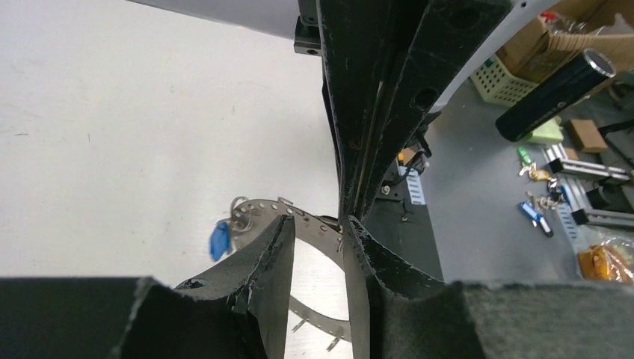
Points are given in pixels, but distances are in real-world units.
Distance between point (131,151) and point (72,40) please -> 21.3 cm.
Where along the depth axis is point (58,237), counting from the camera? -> 35.2 cm.
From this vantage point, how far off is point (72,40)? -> 47.4 cm.
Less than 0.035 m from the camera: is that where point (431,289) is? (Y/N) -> N.
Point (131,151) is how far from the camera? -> 42.4 cm.
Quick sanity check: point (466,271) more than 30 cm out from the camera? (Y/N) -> Y.
